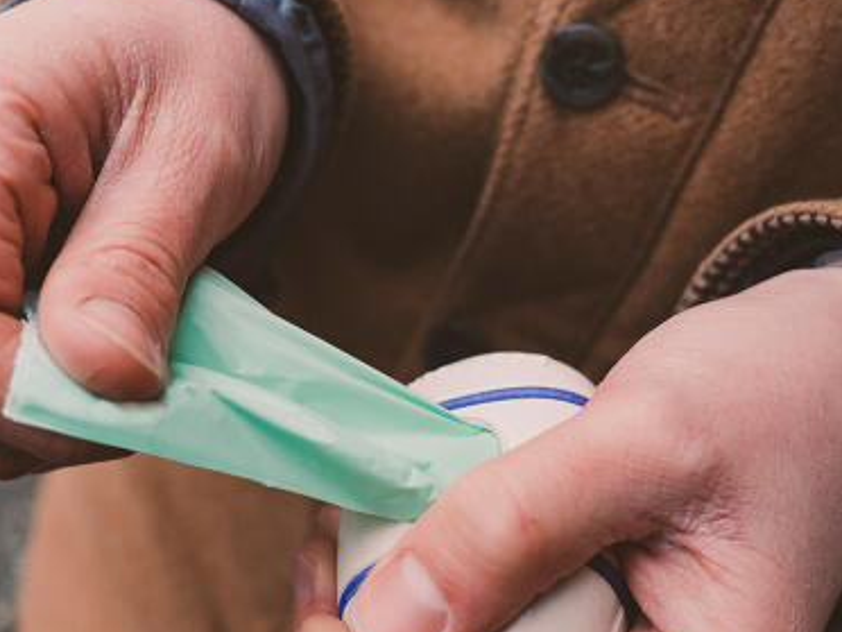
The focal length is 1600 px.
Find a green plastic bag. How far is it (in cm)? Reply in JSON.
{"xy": [268, 411], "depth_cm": 30.9}
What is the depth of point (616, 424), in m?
0.303
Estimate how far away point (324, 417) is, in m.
0.320
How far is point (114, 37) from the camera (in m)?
0.317
